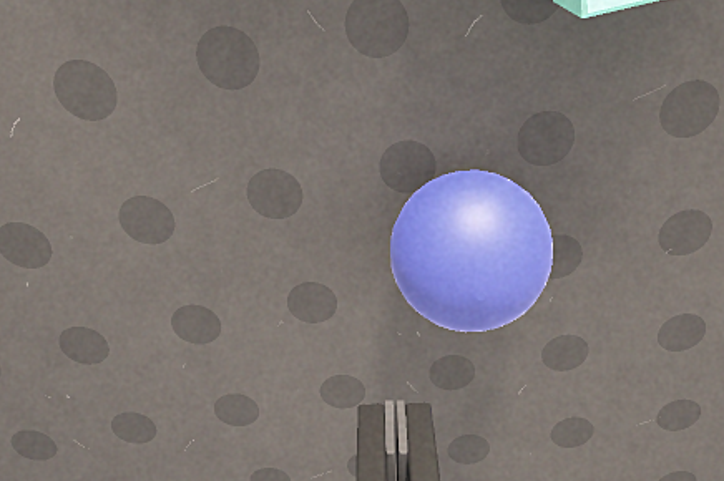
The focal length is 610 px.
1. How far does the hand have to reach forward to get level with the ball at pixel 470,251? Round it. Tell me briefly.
Around 0.04 meters to go.
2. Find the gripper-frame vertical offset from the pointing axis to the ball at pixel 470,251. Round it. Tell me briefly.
Should be 0.03 meters up.
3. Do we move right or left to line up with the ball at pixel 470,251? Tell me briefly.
Right, no doubt.
